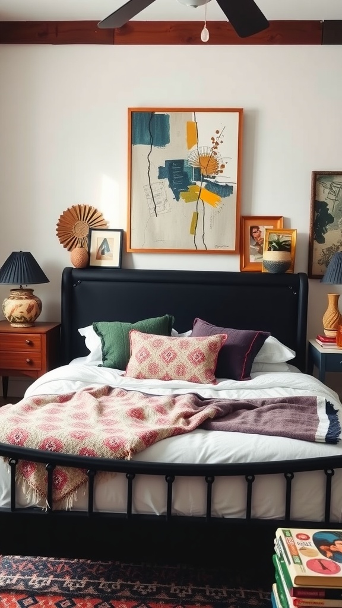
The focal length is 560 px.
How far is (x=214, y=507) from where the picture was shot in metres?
2.05

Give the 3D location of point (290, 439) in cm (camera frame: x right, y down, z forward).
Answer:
(47, 53, 219)

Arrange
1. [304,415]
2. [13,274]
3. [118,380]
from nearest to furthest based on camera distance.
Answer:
[304,415], [118,380], [13,274]

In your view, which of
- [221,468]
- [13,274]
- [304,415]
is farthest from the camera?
[13,274]

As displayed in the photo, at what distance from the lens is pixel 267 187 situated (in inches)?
156

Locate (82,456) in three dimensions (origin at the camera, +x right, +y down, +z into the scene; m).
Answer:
(-0.32, 0.55, 2.01)

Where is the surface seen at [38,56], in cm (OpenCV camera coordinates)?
(-95, -177, 400)

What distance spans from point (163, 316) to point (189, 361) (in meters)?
0.55

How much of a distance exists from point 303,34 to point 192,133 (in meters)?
1.01

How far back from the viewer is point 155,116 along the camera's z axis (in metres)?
3.94

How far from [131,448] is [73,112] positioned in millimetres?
2801

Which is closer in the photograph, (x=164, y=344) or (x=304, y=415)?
(x=304, y=415)

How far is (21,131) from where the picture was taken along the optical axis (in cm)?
405

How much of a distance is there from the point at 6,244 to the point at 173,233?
4.11 ft

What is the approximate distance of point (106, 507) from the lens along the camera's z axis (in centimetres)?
206

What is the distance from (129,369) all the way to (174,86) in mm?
2063

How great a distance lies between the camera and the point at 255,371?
3451 mm

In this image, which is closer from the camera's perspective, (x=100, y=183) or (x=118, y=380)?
(x=118, y=380)

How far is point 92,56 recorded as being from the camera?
3971mm

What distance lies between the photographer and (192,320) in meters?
3.90

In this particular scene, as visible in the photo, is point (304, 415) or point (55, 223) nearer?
point (304, 415)

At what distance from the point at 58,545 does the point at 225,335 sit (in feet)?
5.22

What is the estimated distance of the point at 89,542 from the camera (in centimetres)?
205
